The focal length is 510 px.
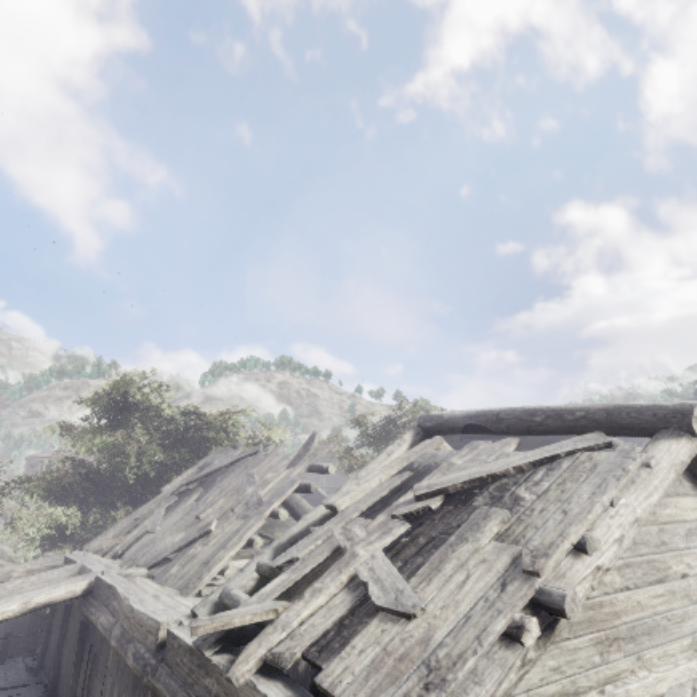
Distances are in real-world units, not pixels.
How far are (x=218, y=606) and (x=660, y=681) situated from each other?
5384 millimetres

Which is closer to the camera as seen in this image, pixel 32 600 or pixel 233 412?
pixel 32 600

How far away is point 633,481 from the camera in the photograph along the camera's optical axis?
5522mm

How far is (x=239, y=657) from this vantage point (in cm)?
507

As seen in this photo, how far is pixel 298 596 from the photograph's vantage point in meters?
5.75

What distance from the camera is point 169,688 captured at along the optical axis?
6.04m

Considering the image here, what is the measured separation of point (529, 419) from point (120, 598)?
7546 mm

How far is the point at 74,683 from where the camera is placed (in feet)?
32.2

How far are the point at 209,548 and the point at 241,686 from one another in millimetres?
6000

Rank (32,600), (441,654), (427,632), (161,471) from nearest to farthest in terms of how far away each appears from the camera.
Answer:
(441,654)
(427,632)
(32,600)
(161,471)

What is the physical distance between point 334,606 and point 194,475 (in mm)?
11967

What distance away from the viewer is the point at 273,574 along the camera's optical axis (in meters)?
6.74

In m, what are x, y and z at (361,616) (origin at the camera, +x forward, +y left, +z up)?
(4.95, -0.12, -2.63)

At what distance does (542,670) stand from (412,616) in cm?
114

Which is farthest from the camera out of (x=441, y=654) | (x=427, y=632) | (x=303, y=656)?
(x=303, y=656)

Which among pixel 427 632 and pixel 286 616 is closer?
pixel 427 632

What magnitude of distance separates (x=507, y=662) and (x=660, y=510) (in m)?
2.98

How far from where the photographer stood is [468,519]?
5655 mm

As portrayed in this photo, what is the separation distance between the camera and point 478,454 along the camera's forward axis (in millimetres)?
7578

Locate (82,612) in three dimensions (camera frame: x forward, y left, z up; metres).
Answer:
(10.17, 5.38, -5.41)

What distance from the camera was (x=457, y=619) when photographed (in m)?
4.36

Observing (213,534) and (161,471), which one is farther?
(161,471)

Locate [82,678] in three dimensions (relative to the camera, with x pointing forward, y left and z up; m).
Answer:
(9.57, 5.07, -6.35)
